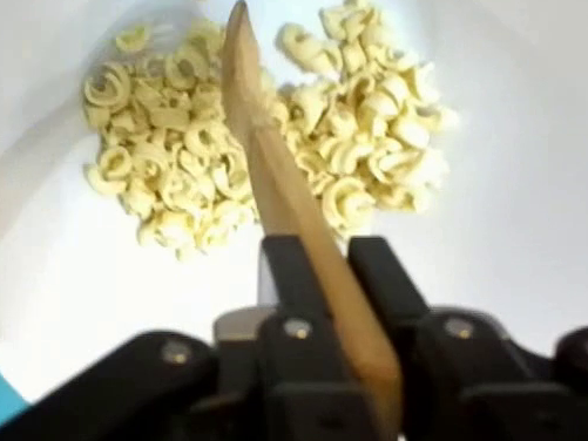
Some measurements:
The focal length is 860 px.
[INFO] depth separation the spot at (493, 357) to the spot at (240, 269): 293 millimeters
[INFO] the spot at (197, 244) depth: 407 millimeters
[INFO] depth at the spot at (171, 275): 408 millimeters
[INFO] 3D dist the spot at (171, 275) to the spot at (240, 269): 34 millimeters
[INFO] which nearer the spot at (176, 270) vs the spot at (244, 395): The spot at (244, 395)
[INFO] the spot at (363, 263) depth (from camera): 160 millimeters
[INFO] true distance the spot at (176, 270) to the spot at (197, 244): 16 millimeters
